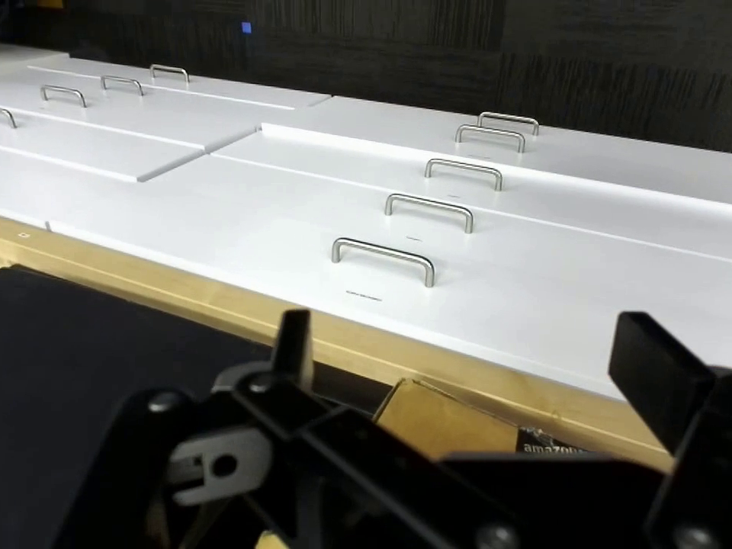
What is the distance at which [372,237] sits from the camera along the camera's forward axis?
632mm

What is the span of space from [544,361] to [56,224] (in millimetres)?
540

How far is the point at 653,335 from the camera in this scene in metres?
0.14

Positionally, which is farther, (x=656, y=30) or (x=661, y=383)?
(x=656, y=30)

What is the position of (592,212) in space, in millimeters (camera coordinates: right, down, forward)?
(289, -79, 719)

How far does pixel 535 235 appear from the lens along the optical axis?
0.65m

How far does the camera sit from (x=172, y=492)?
0.298ft

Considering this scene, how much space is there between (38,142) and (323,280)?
59.6 cm

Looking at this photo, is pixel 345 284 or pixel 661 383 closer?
pixel 661 383

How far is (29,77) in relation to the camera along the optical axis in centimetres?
123.8

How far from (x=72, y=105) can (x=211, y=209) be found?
1.847 ft

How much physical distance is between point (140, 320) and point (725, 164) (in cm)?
88.7

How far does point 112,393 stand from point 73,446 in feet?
0.17

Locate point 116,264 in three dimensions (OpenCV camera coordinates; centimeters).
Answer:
(-25.0, -1.0, 55.8)

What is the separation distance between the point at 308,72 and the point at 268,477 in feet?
4.37

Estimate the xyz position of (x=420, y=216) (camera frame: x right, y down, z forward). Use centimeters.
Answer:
(6.6, -7.0, 68.1)

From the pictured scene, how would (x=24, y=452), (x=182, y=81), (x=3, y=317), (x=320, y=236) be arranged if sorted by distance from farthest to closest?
(x=182, y=81) → (x=320, y=236) → (x=3, y=317) → (x=24, y=452)

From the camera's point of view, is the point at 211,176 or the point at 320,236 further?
the point at 211,176

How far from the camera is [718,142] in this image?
3.438ft

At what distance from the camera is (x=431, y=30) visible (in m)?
1.17

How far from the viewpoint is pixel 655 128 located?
3.547 ft

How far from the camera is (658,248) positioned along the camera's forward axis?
63.7 centimetres

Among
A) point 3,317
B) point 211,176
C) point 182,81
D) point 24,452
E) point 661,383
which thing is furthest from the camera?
point 182,81
